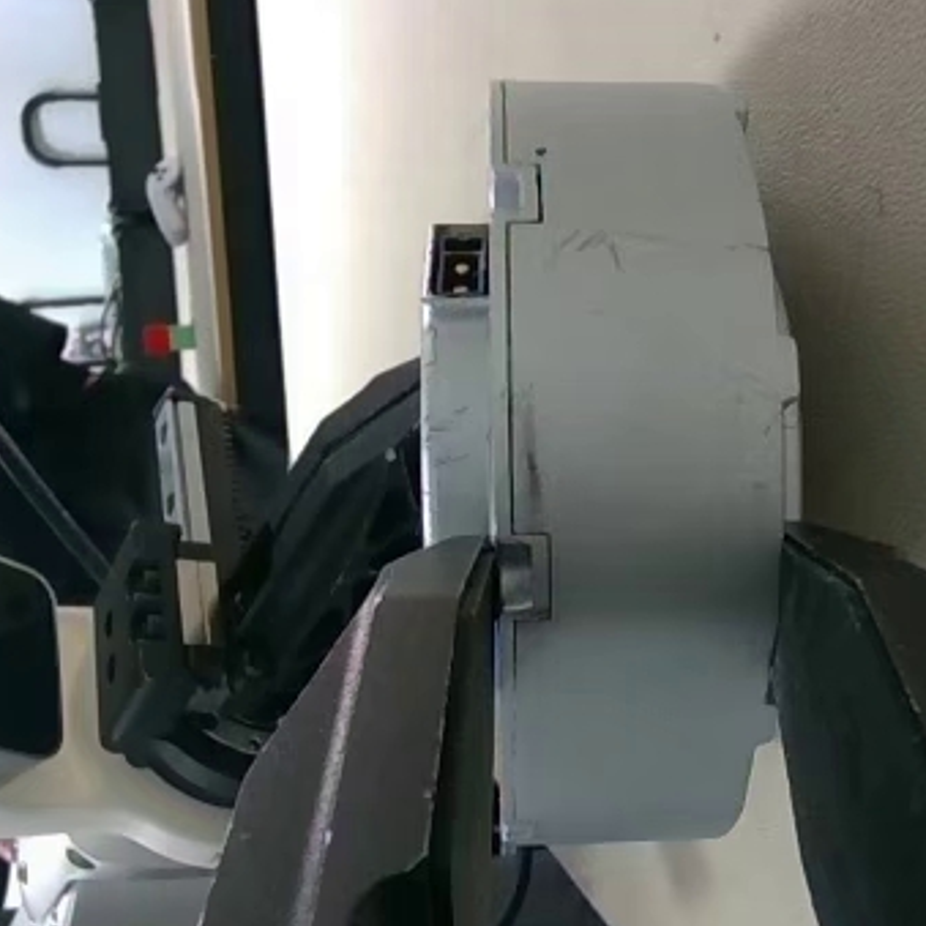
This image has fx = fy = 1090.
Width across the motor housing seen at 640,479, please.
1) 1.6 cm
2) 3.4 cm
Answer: 2)
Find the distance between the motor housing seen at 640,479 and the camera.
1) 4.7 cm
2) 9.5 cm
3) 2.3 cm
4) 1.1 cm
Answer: 2)
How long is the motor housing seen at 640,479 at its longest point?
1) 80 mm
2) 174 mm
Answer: 1)
